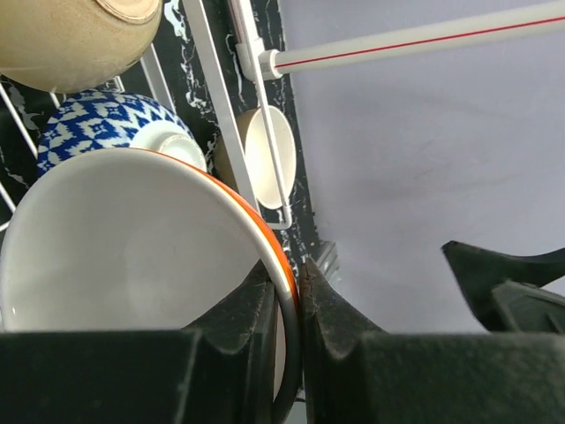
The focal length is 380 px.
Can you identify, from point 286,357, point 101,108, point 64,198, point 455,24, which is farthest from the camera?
point 455,24

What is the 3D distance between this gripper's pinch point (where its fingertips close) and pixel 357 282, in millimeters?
683

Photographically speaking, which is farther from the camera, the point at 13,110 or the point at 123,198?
the point at 13,110

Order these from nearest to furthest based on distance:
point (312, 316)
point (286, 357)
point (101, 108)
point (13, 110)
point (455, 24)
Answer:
point (312, 316)
point (286, 357)
point (101, 108)
point (13, 110)
point (455, 24)

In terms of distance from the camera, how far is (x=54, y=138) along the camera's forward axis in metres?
0.22

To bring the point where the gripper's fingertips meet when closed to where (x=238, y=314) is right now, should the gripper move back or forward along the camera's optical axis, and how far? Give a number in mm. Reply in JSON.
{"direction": "back", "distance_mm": 63}

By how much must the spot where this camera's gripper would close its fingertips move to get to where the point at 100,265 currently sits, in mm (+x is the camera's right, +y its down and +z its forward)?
(-75, 2, 5)

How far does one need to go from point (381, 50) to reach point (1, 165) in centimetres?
34.8

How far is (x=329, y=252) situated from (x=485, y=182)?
31.2cm

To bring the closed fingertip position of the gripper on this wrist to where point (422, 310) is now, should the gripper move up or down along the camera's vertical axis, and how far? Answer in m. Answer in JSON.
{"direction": "down", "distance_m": 0.180}

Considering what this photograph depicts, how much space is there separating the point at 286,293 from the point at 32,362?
7.8cm

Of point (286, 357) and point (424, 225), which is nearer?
point (286, 357)

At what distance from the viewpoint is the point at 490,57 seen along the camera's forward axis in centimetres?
52.8

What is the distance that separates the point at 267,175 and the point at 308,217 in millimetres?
214

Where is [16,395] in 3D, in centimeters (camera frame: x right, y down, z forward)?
(-2.1, 1.5, 3.1)

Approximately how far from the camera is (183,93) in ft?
1.28

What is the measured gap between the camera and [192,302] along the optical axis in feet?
0.50

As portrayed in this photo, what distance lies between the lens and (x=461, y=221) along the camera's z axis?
2.124 ft

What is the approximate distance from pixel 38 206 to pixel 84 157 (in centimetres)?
2.7

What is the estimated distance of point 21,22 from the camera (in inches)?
6.99

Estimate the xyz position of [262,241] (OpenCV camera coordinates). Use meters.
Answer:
(-0.005, 0.008, 0.108)

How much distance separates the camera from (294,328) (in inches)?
4.12

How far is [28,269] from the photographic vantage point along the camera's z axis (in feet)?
0.47

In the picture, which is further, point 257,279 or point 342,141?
point 342,141

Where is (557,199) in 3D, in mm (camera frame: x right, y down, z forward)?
(421, -20, 565)

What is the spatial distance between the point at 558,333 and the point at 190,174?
0.24 meters

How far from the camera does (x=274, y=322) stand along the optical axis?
0.301 feet
